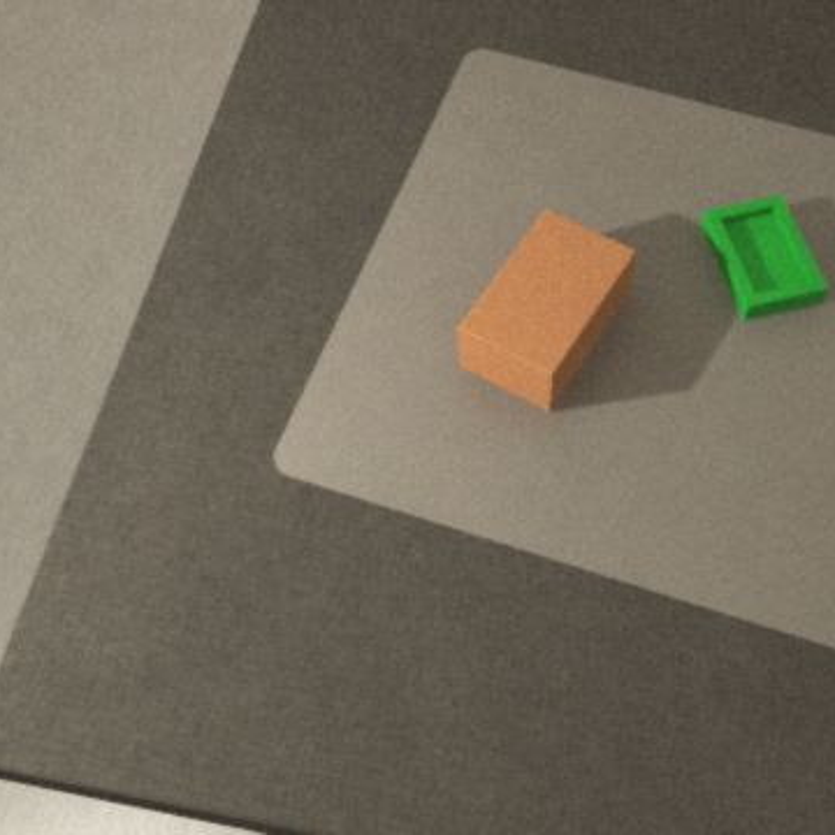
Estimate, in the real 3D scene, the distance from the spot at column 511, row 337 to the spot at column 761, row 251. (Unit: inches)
~7.6 in
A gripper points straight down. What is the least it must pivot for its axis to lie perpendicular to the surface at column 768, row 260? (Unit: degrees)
~0°
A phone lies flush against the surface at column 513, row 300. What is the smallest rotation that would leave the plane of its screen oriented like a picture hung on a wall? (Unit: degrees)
~90°
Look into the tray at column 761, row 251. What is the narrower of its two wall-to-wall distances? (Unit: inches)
~1.5 in
